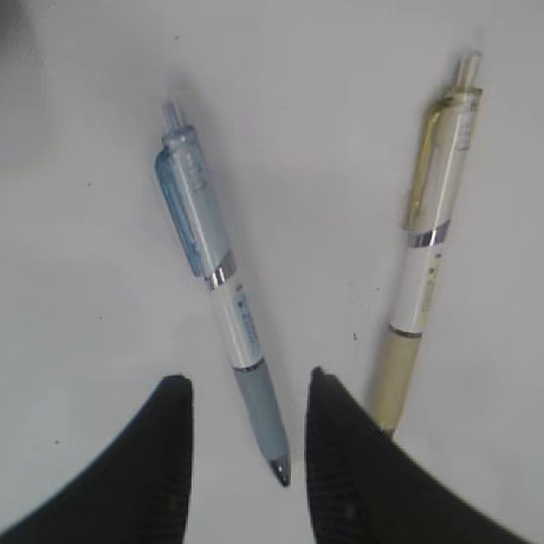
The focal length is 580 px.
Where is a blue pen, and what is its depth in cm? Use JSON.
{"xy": [218, 285], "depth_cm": 19.7}
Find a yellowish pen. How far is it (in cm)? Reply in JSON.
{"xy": [428, 253], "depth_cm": 19.9}
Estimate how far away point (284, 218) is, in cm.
19.8
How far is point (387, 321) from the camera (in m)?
0.21
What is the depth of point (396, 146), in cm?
19.5
